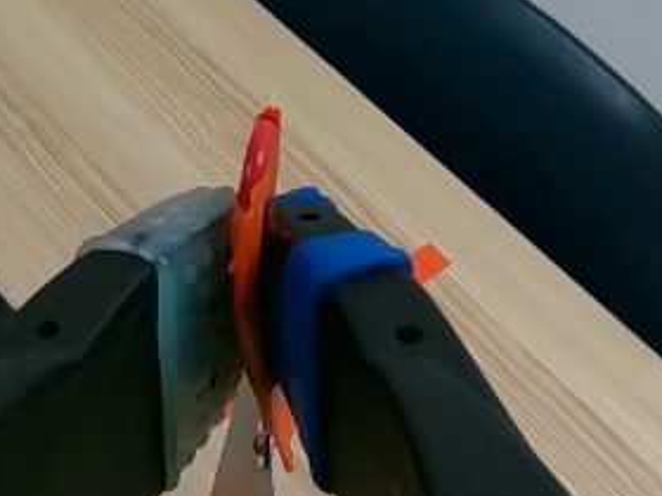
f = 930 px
In three-dimensional space, how far apart are the surface at (x=384, y=27) and the surface at (x=611, y=334)? Roughly is fine.
My estimate is 27 cm.
For my depth test, please say which of the surface at (x=384, y=27) and the surface at (x=611, y=334) is the farther object.
the surface at (x=384, y=27)
How far back from the lens is the surface at (x=578, y=289)? Roughly is fine.
59 cm or so.
Which is the far one, the surface at (x=601, y=223) or the surface at (x=31, y=485)?
The surface at (x=601, y=223) is the farther one.
The surface at (x=235, y=48) — depth? Roughly is fine.
That's 64 cm.
The surface at (x=65, y=124): less than 30 cm from camera?
No.
What is the direct line distance between the surface at (x=601, y=223) and the surface at (x=578, y=289)? Roughly is fine.
They're about 5 cm apart.
